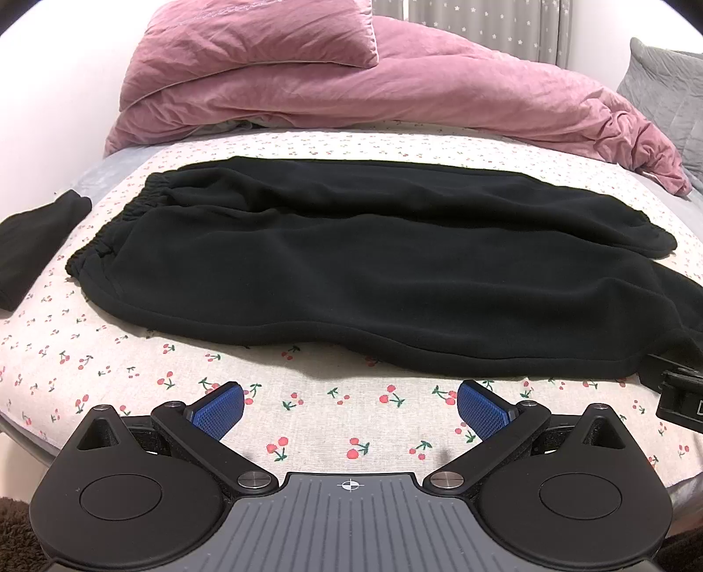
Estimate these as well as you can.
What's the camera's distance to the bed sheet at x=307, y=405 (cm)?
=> The bed sheet at x=307, y=405 sits 19.2 centimetres from the camera.
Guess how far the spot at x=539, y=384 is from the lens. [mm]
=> The spot at x=539, y=384 lies at roughly 192 millimetres from the camera.
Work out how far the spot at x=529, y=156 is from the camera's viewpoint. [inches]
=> The spot at x=529, y=156 is at a depth of 22.3 inches.
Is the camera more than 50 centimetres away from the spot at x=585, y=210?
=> No
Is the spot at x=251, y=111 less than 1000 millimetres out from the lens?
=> Yes
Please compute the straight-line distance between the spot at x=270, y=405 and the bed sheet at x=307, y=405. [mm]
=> Between the spot at x=270, y=405 and the bed sheet at x=307, y=405, the distance is 23 millimetres.
